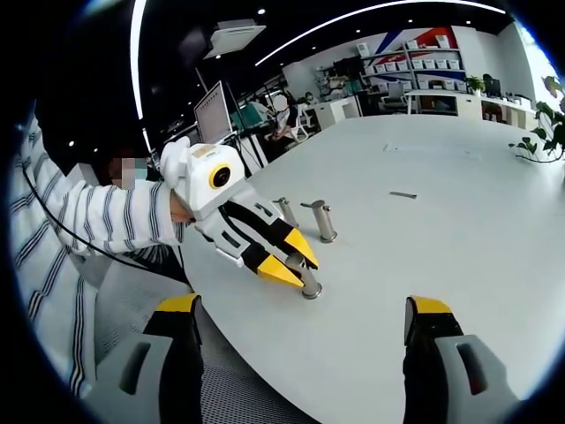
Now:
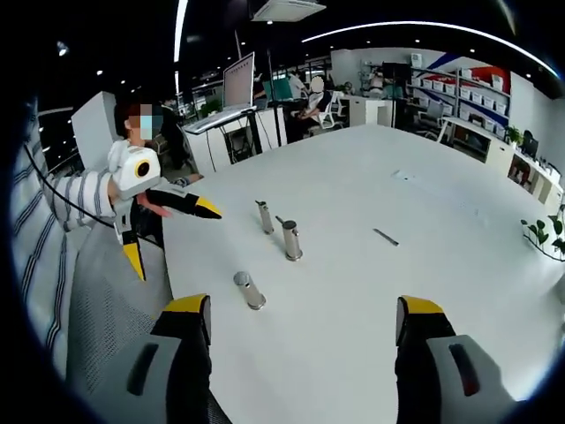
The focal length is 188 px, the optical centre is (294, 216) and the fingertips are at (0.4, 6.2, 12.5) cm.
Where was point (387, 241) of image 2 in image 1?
[406, 198]
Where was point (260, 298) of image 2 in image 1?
[317, 285]
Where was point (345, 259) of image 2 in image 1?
[377, 222]
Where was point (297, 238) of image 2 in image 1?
[328, 214]
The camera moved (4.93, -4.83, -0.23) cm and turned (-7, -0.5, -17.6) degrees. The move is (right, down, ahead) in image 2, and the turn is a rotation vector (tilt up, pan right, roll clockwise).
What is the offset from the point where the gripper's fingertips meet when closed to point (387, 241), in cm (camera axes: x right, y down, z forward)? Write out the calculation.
In image 1: (406, 198)
Lens distortion: large, but it mostly cancels out here
Corrected for the turn = (406, 198) rotated by (7, 0.5, 17.6) degrees = (413, 210)
Parallax in y = 210 - 241 = -31 px
Pixels from centre = 210 - 216 = -6 px
Depth = (focal length × move down - pixels from centre × move ahead) / parallax = (188 × (-4.83) - (-6) × (-0.23)) / (-31) = (-908.04 - 1.38) / (-31) = -909.42 / (-31) = 29.3 cm
Right of the camera ≈ 16.1 cm
Down from the camera ≈ 4.4 cm
Offset = (right, down, depth) - fingertips = (16.1, 4.4, 29.3) - (0.4, 6.2, 12.5) = (15.7, -1.8, 16.8) cm
If I closed now, would that point be between the fingertips? no
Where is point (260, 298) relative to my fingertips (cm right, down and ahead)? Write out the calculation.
In image 1: (317, 285)
Lens distortion: small
Corrected for the turn = (317, 285) rotated by (7, 0.5, 17.6) degrees = (300, 264)
Parallax in x = 300 - 260 = 40 px
Pixels from centre = 300 - 294 = 6 px
Depth = (focal length × move right - pixels from centre × move ahead) / parallax = (188 × 4.93 - 6 × (-0.23)) / 40 = (926.84 - (-1.38)) / 40 = 928.22 / 40 = 23.2 cm
Right of the camera ≈ -4.5 cm
Down from the camera ≈ 11.0 cm
Offset = (right, down, depth) - fingertips = (-4.5, 11.0, 23.2) - (0.4, 6.2, 12.5) = (-4.9, 4.8, 10.7) cm
If I closed now, would that point be between the fingertips? no
